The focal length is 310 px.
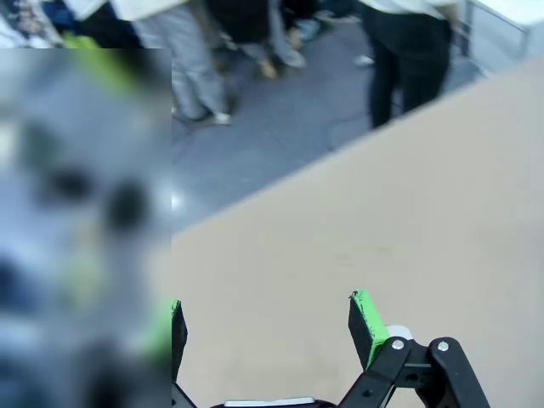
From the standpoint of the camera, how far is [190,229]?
1.745 feet

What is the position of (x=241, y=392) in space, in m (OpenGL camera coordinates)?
(-0.052, -0.245, -0.389)

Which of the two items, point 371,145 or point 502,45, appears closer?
point 371,145

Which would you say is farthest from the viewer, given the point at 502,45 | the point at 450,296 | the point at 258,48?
the point at 258,48

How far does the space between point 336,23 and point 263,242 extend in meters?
2.319

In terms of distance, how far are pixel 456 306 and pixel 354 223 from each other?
0.195 m

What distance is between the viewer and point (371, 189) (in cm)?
47.0

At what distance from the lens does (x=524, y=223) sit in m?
0.368

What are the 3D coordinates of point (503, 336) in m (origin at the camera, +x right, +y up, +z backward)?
(0.306, -0.157, -0.317)

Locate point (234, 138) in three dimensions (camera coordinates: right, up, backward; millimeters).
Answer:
(-262, 484, -1774)

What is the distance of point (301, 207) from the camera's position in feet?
1.609

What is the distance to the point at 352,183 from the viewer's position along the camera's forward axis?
48.4 centimetres

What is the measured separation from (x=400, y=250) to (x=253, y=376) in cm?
27.6

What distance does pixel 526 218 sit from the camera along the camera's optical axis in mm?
370

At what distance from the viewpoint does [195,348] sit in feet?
1.433

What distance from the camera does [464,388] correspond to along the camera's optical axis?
0.071m

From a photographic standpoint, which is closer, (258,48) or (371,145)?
(371,145)

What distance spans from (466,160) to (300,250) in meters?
0.317

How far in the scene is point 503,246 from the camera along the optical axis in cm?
36.7

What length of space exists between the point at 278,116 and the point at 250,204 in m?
1.364

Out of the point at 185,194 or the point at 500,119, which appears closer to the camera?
the point at 500,119

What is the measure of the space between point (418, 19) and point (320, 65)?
4.411 ft

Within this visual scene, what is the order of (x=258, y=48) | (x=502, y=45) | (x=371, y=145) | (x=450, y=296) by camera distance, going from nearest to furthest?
(x=450, y=296), (x=371, y=145), (x=502, y=45), (x=258, y=48)
